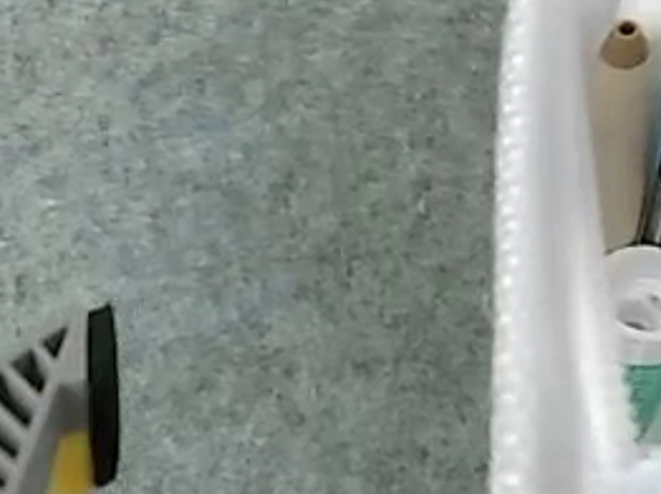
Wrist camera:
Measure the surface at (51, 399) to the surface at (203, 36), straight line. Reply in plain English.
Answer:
Approximately 9.3 inches.
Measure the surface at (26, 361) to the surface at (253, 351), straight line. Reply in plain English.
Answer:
Approximately 7.4 inches.
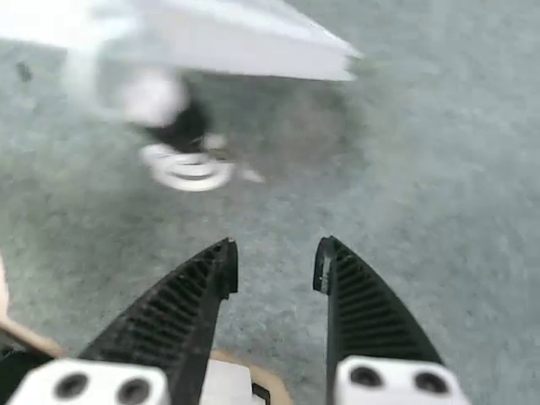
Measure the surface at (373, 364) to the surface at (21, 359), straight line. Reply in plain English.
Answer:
Approximately 10.1 inches.
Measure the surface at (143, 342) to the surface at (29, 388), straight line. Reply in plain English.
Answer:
Approximately 0.9 inches.
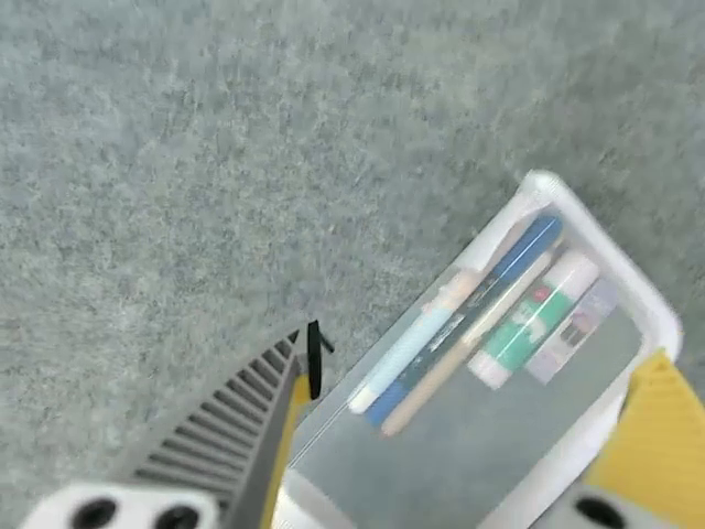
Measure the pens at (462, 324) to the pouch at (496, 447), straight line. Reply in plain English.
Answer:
Approximately 2.8 inches.
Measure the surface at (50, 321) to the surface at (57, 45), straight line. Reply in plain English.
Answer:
Approximately 5.0 inches.
